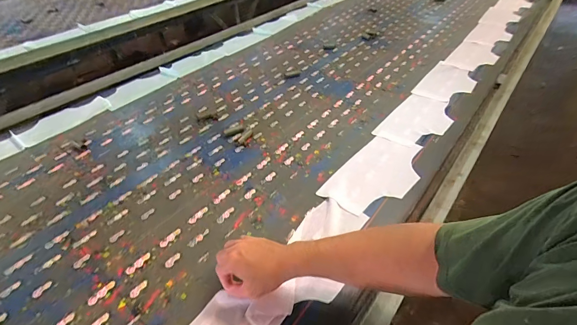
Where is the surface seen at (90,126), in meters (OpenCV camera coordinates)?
(-0.685, -0.124, 1.082)

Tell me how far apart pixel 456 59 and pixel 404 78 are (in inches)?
9.86

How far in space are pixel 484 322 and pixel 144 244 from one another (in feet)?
2.031

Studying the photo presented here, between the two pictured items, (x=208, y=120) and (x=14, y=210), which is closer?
(x=14, y=210)

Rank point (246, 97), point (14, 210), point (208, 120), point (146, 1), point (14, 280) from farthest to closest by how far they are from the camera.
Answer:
point (146, 1) → point (246, 97) → point (208, 120) → point (14, 210) → point (14, 280)

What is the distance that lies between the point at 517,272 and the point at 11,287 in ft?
2.744

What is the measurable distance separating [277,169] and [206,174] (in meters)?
0.190

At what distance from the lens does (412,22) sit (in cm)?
183.3

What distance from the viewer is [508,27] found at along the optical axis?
5.702ft

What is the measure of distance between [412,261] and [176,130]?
2.687 ft

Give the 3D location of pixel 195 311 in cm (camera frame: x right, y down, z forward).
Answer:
(-16.4, 26.1, 54.9)

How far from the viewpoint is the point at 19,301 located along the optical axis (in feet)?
1.925

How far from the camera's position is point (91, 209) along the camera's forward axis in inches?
29.96

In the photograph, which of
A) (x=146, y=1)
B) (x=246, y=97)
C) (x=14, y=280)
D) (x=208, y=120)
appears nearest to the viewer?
(x=14, y=280)

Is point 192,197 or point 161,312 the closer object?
point 161,312

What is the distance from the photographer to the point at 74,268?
63.6 cm

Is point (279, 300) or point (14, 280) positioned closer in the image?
point (279, 300)

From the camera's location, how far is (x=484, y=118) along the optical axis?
39.79 inches

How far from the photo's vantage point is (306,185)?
782 mm

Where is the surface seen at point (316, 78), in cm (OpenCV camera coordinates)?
(11.3, -33.4, 124.6)

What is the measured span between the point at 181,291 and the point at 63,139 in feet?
2.528

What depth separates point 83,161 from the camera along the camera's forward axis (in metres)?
0.913

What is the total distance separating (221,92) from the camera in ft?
3.894
